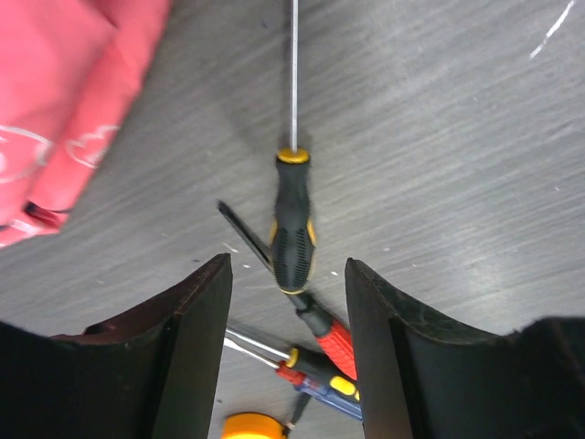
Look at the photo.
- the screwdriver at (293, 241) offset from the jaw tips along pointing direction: 28 millimeters.
